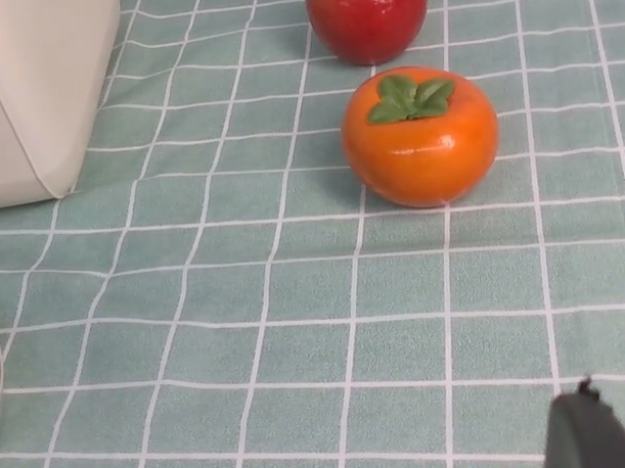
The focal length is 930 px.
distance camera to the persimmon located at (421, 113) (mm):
487
